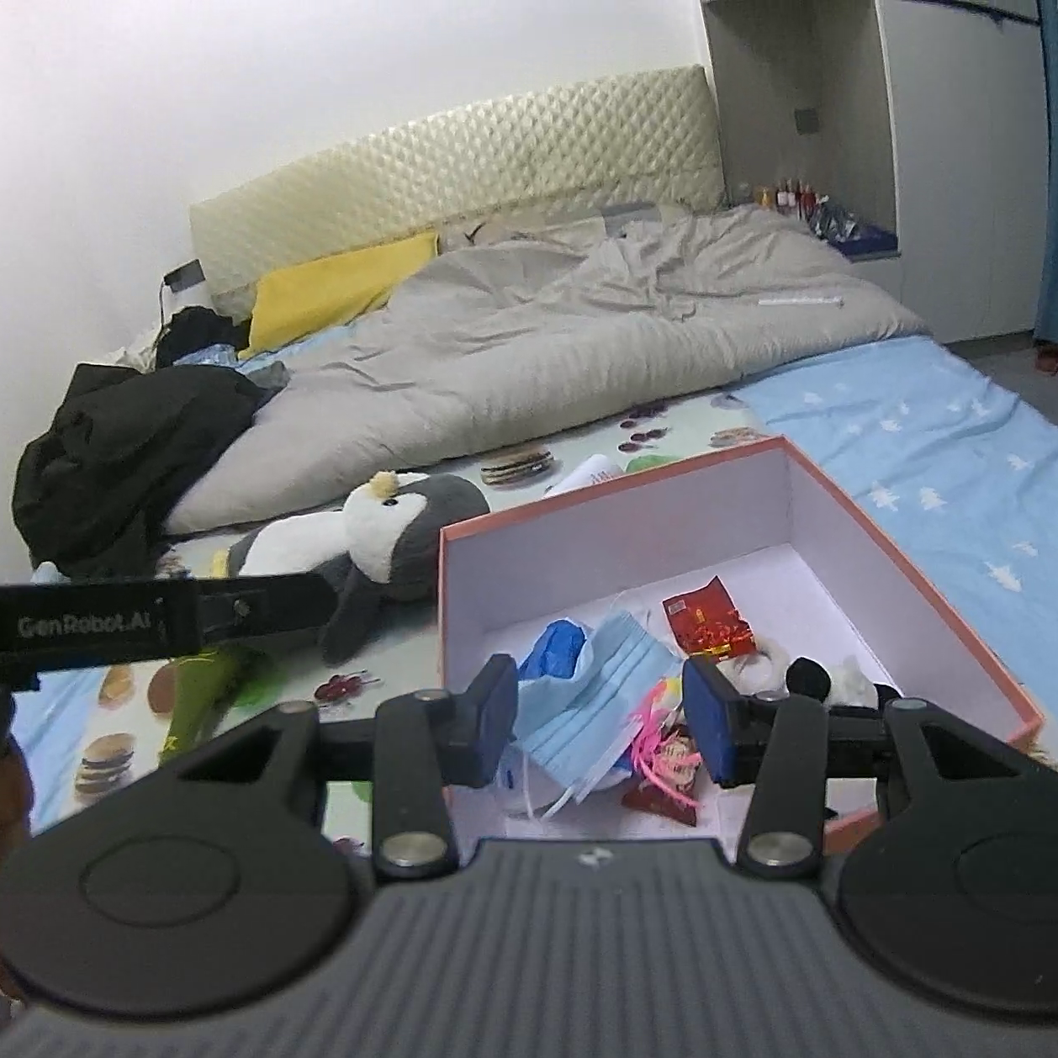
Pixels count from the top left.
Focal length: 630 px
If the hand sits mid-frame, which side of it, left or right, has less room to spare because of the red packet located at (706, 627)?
right
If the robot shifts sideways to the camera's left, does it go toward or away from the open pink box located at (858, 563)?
away from
